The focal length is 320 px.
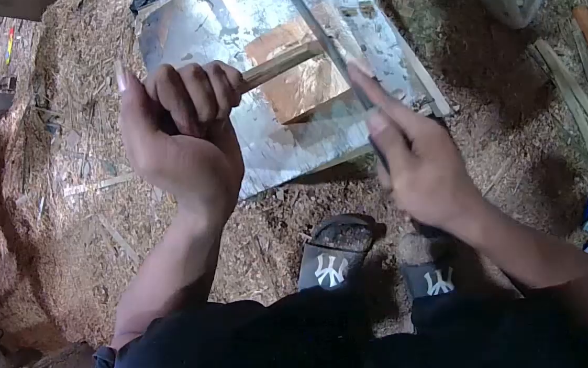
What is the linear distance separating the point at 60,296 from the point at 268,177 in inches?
36.97

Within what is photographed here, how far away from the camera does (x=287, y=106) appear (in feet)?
1.095

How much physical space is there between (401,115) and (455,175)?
0.069m

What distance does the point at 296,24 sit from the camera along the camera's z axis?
32.4 centimetres

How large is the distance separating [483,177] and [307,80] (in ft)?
1.218

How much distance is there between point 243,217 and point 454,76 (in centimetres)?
46.6

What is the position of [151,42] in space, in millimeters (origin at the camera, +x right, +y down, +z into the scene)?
(-202, -192, 387)

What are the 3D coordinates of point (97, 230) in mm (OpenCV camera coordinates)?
(-536, 141, 758)

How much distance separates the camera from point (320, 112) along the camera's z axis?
14.43 inches

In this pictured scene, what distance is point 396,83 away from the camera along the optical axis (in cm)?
34.7

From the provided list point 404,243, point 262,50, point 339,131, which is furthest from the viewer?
point 404,243

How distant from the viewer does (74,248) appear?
81.8 centimetres

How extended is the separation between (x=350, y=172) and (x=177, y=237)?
1.157ft

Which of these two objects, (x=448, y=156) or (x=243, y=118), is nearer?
(x=448, y=156)

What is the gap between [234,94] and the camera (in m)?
0.224

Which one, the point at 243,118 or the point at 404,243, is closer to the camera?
the point at 243,118

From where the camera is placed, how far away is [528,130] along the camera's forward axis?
1.496ft

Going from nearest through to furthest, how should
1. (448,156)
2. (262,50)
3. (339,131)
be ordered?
(448,156)
(262,50)
(339,131)

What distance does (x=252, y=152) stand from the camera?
0.384 meters

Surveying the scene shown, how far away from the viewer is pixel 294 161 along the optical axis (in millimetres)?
378

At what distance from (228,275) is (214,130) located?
477 millimetres

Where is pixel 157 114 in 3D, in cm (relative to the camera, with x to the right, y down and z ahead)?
(-8.8, -4.3, 19.1)
